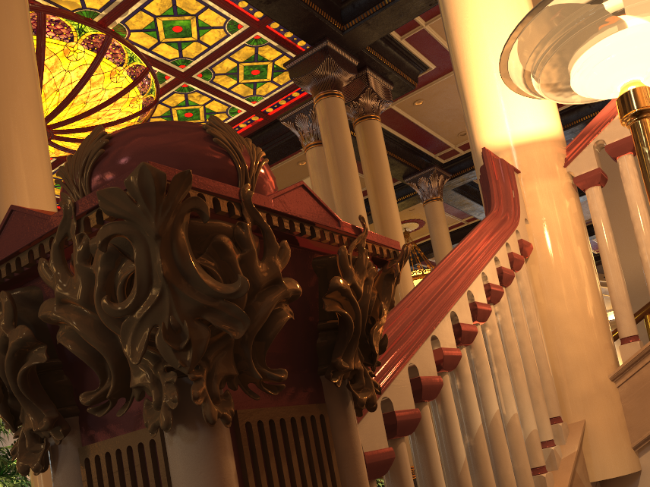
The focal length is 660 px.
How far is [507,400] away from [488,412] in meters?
0.14

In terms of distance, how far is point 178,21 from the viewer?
8008 millimetres

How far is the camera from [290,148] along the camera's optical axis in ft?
34.5

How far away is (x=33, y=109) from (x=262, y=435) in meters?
4.47

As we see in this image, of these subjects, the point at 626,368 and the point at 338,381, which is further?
the point at 626,368

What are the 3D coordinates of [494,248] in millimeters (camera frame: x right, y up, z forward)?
(503, -12, 1959)

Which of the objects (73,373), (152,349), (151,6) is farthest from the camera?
(151,6)

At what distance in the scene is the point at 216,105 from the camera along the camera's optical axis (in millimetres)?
9651

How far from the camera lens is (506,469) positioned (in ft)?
5.28

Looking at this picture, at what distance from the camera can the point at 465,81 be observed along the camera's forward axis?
2632 millimetres

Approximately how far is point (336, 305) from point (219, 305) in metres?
0.21

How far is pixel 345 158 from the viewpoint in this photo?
802 cm

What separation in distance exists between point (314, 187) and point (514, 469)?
7.66 metres

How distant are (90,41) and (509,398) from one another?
282 inches

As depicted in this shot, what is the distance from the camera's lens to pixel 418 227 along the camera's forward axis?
1595 cm

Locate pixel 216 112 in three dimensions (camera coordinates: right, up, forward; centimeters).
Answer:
(-150, 175, 983)

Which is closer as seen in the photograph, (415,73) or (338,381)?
(338,381)

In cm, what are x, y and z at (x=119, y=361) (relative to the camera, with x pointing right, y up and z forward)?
(-22, -13, 72)

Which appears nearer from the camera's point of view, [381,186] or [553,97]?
[553,97]

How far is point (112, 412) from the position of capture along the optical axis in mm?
805

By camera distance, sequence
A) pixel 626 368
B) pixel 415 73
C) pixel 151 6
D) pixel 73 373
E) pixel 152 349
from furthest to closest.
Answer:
pixel 415 73, pixel 151 6, pixel 626 368, pixel 73 373, pixel 152 349

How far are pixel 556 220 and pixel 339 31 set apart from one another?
6.28 meters

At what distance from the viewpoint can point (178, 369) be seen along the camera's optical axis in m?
0.69
